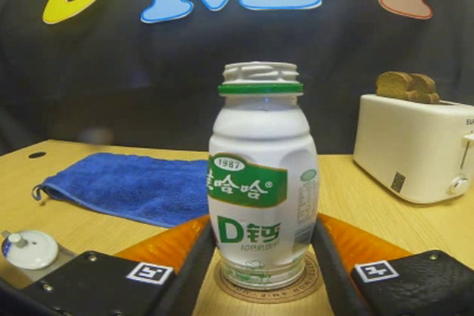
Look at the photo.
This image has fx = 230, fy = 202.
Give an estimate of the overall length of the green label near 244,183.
The span of the green label near 244,183 along its longest direction is 39 millimetres.
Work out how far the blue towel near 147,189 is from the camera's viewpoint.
The camera sees the blue towel near 147,189 at a depth of 284 millimetres.
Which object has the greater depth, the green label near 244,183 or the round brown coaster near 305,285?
Given the green label near 244,183 and the round brown coaster near 305,285, the farther one from the lens is the round brown coaster.
